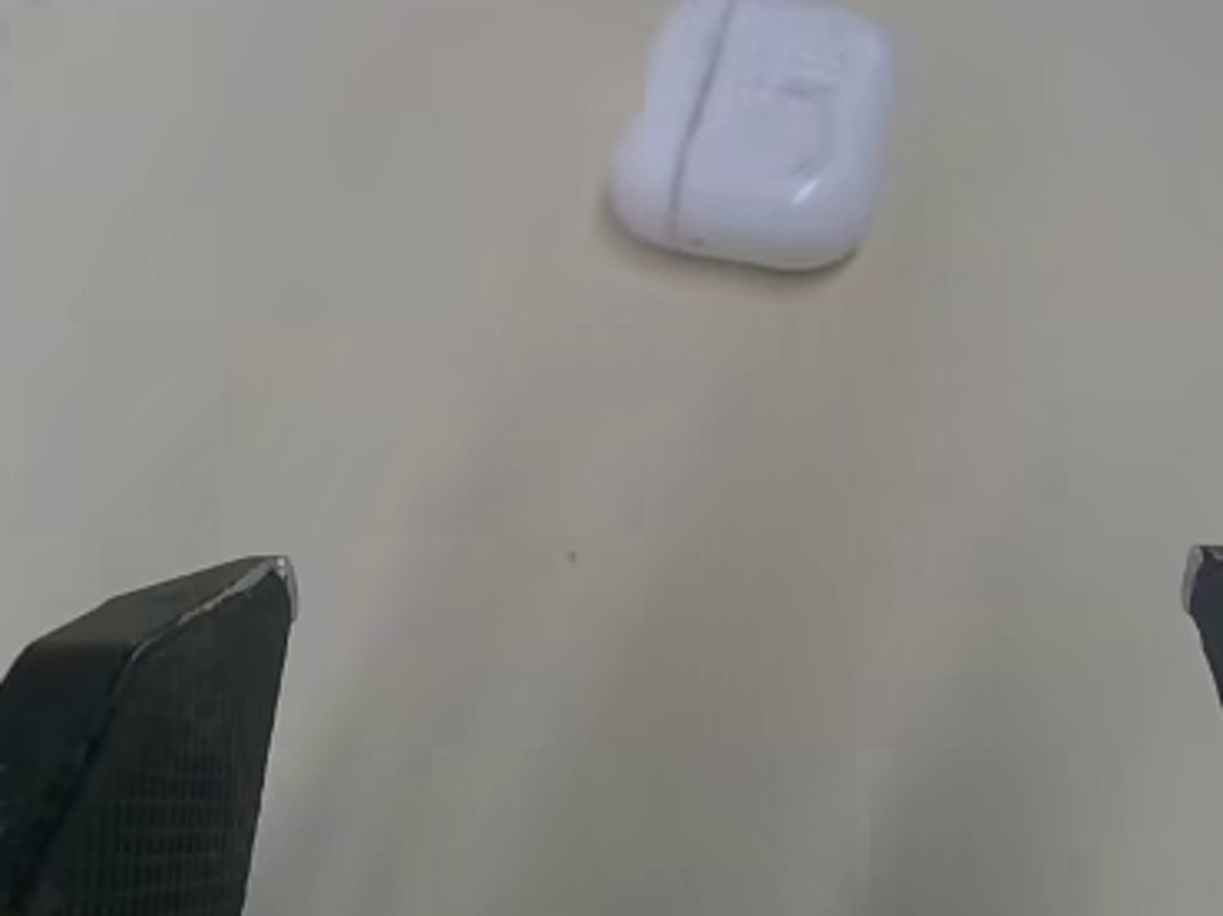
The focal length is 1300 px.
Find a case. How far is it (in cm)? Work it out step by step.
Location: (751, 127)
Opposite edges: (641, 106), (884, 155)
Size in the image = √((884 − 641)² + (155 − 106)²) = 248 px
Physical size ≈ 4.2 cm
Distance from the camera = focal length × physical size / size in the image = 1300 × 4.2 / 248 = 22.0 cm
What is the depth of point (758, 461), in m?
0.202
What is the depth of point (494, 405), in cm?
21.0
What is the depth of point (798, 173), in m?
0.214
